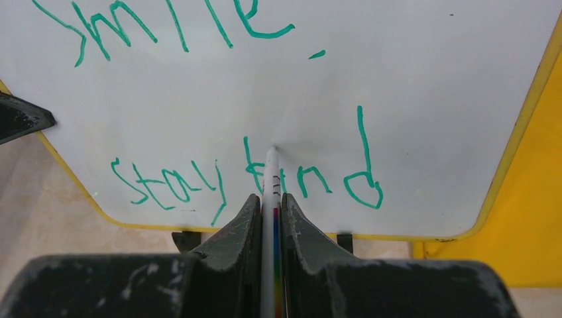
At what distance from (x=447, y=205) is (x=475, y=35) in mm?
119

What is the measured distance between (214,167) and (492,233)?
221 mm

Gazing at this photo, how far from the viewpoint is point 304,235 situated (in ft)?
0.293

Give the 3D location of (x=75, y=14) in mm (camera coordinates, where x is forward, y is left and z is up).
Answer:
(164, 119, 85)

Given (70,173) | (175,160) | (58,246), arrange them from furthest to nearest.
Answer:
(58,246)
(70,173)
(175,160)

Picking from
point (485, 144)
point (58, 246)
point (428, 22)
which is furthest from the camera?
point (58, 246)

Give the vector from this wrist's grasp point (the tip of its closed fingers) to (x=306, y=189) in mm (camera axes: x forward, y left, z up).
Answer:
(73, -23, -2)

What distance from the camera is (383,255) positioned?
26.4 cm

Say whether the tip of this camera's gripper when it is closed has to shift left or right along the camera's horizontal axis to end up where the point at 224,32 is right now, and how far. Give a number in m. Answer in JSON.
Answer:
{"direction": "left", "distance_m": 0.027}

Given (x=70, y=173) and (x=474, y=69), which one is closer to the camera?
(x=474, y=69)

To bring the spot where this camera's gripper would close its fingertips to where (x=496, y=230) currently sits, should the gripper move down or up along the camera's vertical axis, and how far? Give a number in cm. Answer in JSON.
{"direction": "down", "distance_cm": 3.3}

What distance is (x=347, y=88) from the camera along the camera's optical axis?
16.6cm

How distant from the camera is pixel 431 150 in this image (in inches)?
7.18

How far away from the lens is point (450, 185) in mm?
196

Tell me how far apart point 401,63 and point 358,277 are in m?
0.147

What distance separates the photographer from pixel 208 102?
0.615 ft

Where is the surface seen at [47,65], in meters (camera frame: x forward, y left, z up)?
(0.189, 0.157, 0.064)

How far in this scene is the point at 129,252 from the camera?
0.319 metres

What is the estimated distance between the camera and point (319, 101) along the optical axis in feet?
0.570

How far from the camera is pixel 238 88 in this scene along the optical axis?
0.177 meters

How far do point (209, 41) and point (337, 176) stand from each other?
12.3 centimetres

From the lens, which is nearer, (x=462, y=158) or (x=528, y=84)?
(x=528, y=84)

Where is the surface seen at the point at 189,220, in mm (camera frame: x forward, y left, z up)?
(273, 87, -57)

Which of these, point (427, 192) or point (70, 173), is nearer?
point (427, 192)

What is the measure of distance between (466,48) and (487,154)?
7.2 cm

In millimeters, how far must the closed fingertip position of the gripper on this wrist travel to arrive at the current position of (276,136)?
59

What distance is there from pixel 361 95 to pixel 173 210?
19.7 centimetres
